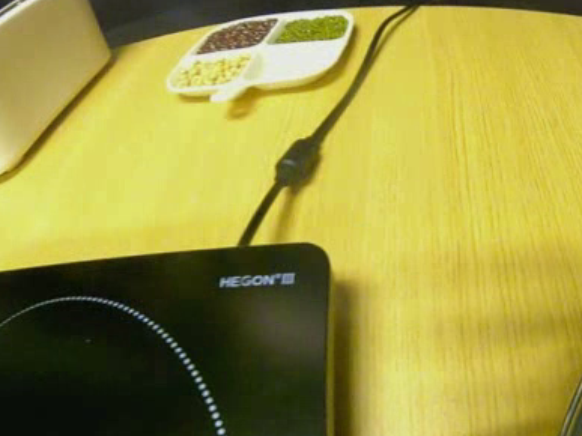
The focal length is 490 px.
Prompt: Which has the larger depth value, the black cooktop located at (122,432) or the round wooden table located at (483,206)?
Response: The round wooden table, by depth.

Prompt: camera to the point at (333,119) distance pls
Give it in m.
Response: Its depth is about 0.355 m.

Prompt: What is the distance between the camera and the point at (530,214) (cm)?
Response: The point at (530,214) sits about 26.2 cm away.

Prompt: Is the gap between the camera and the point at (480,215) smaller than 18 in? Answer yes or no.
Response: Yes

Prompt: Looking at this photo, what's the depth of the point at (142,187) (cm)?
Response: Estimated at 35.3 cm.

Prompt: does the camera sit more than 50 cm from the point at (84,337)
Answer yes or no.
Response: No

